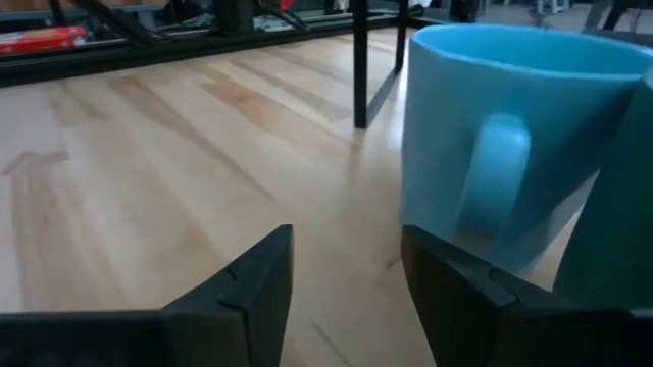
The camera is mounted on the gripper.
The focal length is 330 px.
wrist-cam TCP alignment to the teal mug located at [604, 278] ... 0.067 meters right, 0.002 meters down.
hand lateral shift for the matte light blue faceted mug located at [520, 90] ... 0.046 meters right.
wrist frame vert delta from the gripper's centerline to the matte light blue faceted mug located at [520, 90] ... 0.047 meters up.
